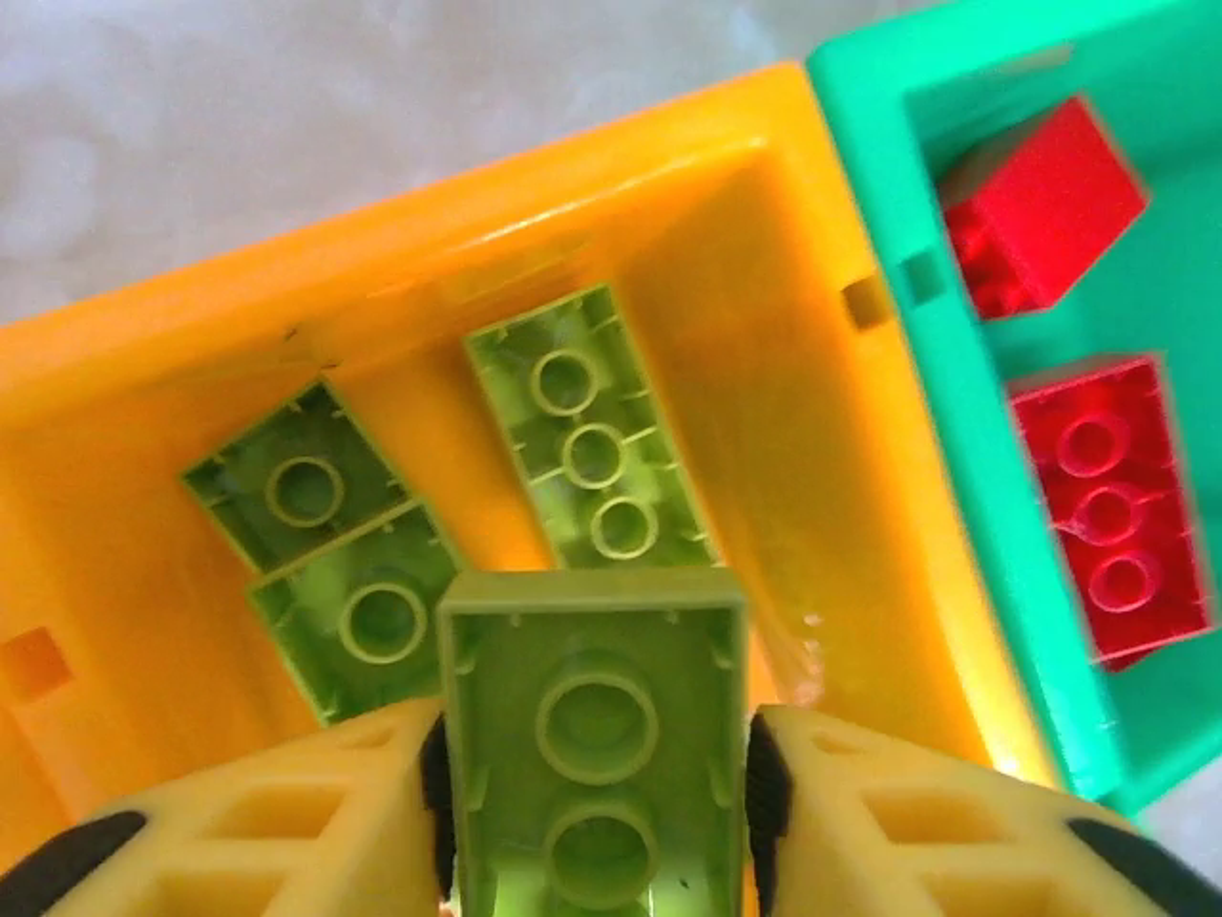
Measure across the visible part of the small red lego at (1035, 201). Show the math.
Real span ≈ 3.7 cm
Opposite edges: (1002, 134), (1076, 281)
Span in pixels = sqrt((1076 - 1002)^2 + (281 - 134)^2) = 165 px
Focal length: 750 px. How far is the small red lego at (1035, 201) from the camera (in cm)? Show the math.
Depth = focal length * real span / span in pixels = 750 * 3.7 / 165 = 16.8 cm
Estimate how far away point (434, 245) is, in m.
0.09
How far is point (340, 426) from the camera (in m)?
0.14
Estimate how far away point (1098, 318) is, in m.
0.20
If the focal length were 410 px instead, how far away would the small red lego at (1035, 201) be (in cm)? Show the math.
Depth = focal length * real span / span in pixels = 410 * 3.7 / 165 = 9.2 cm
